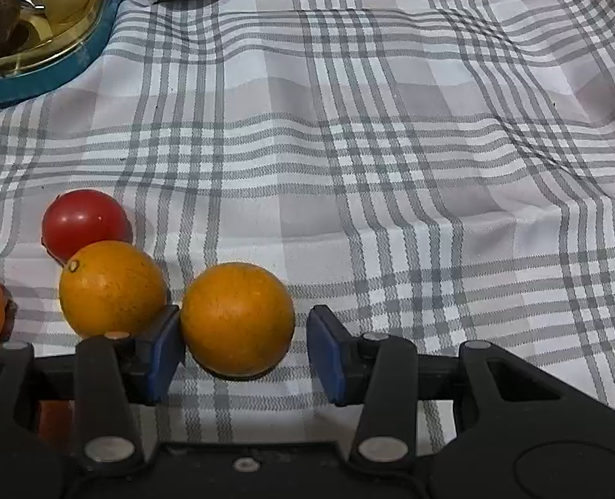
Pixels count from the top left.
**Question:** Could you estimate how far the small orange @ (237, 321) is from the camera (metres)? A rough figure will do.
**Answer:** Around 0.13 m.

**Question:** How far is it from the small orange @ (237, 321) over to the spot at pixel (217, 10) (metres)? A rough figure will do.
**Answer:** Around 0.23 m.

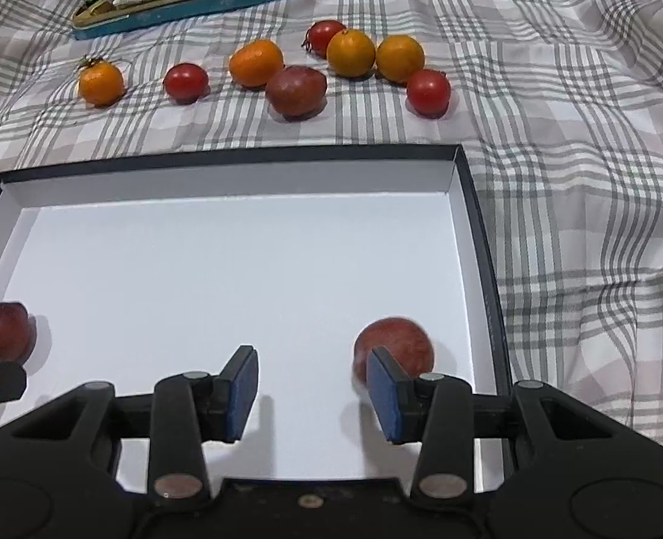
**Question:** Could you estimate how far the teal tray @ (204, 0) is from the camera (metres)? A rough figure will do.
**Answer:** Around 0.41 m.

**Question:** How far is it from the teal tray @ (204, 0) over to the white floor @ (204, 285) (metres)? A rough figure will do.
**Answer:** Around 0.34 m.

